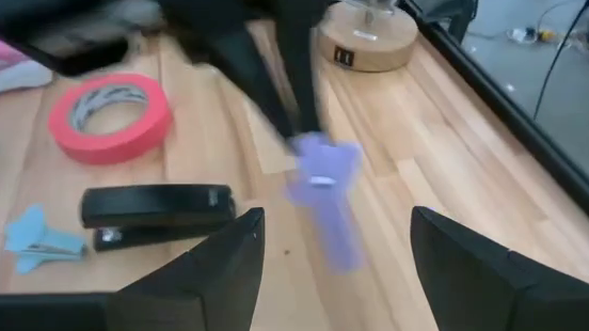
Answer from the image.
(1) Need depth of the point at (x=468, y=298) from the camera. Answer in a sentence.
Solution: It's about 7.4cm away.
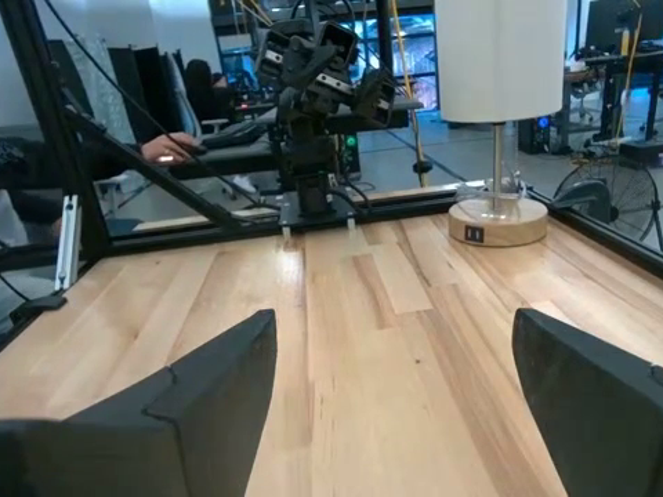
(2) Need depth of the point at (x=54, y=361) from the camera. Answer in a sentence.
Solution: It's about 47.2cm away.
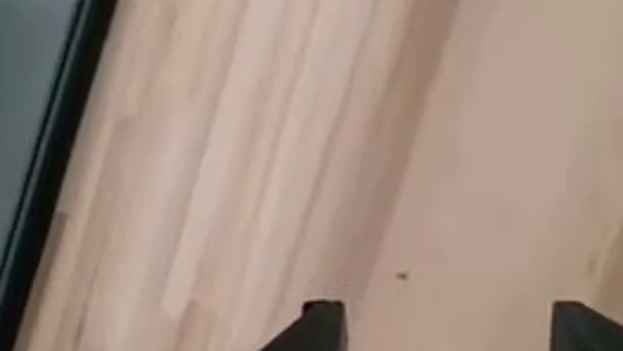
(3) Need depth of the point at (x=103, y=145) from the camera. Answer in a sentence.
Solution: It's about 53.0cm away.
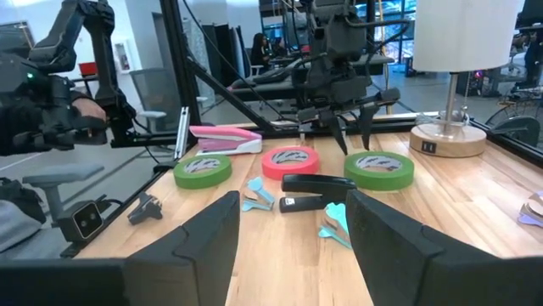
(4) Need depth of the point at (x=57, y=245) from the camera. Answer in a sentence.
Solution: It's about 40.4cm away.
